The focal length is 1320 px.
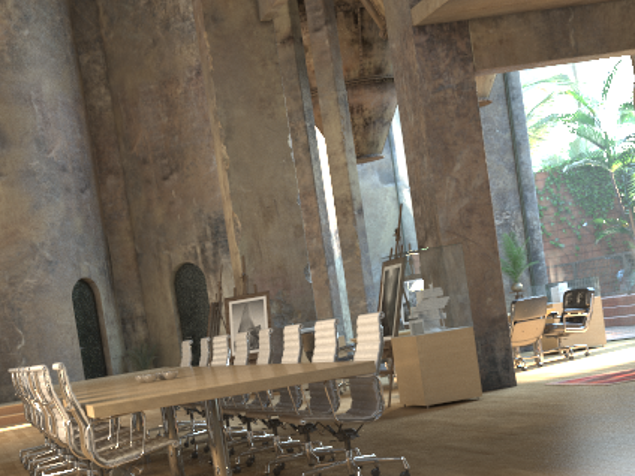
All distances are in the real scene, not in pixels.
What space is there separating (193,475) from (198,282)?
1797cm

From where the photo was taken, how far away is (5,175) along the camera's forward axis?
26.3 metres

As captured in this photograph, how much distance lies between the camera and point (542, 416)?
10580 millimetres

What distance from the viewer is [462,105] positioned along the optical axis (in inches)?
567

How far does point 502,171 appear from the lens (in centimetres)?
2146

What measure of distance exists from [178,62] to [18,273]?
5.49 meters

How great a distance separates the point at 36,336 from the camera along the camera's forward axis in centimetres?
2614

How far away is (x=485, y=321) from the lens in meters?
14.2

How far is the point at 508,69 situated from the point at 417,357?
350cm

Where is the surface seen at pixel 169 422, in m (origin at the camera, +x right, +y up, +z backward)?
(-1.10, -1.38, -9.78)

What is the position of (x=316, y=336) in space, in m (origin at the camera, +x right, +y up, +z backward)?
(0.00, -0.68, -9.17)

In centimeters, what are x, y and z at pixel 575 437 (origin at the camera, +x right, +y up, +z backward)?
(170, -133, -887)

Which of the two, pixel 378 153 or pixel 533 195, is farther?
pixel 533 195

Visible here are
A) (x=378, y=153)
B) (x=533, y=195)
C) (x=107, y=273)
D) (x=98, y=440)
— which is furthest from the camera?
(x=533, y=195)

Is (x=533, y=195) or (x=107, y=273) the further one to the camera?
(x=533, y=195)

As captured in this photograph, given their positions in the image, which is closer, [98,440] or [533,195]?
[98,440]

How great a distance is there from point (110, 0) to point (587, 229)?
1670 cm

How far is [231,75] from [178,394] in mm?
14281

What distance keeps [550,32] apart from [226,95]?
729 centimetres

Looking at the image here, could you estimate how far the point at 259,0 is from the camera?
21.0 m

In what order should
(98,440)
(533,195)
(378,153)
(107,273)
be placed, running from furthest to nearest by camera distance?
(533,195) → (107,273) → (378,153) → (98,440)

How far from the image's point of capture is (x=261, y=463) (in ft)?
33.1

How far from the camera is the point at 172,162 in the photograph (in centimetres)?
2779
